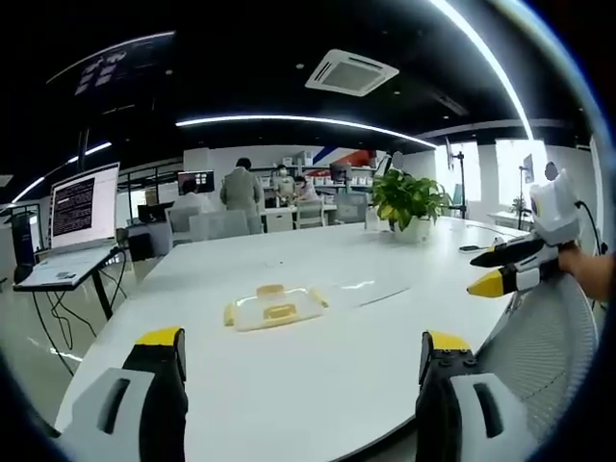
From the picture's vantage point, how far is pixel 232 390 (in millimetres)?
192

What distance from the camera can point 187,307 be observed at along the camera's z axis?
0.393 m

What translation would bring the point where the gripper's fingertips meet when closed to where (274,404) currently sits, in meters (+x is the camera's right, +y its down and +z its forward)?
(-0.030, 0.140, 0.051)

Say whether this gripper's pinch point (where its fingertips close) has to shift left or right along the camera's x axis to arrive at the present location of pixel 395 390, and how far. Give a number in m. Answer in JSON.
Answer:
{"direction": "right", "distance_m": 0.114}

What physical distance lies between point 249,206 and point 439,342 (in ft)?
8.830

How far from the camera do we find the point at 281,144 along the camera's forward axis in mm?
5728

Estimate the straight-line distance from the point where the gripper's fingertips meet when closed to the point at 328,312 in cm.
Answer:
27.4

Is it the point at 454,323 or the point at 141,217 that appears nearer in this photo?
the point at 454,323

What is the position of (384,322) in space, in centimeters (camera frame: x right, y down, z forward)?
(14.5, 14.9, 32.0)

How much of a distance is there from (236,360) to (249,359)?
0.068 feet

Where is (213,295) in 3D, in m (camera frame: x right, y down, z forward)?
(-0.222, 0.139, 0.458)

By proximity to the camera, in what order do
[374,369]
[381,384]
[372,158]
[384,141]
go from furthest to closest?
[372,158] → [384,141] → [374,369] → [381,384]

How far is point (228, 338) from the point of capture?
0.987 feet

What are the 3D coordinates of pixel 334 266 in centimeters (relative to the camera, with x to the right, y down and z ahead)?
(9.8, 8.4, 62.6)

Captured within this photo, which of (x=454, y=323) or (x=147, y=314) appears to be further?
(x=147, y=314)

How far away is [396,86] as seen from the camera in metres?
2.391

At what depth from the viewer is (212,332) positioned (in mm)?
312

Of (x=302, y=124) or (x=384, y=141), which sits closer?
(x=302, y=124)

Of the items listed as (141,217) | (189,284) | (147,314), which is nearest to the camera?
(147,314)

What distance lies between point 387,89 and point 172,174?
5.642m

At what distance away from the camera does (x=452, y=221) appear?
136.2cm

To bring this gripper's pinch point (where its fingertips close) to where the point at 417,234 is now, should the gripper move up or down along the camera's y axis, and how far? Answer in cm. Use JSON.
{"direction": "up", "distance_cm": 7.0}

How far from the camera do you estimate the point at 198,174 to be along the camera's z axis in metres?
3.001

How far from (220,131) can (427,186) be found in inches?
216.65

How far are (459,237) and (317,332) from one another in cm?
99.9

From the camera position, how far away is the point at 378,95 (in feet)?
9.375

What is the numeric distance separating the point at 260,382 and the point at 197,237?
139.0 cm
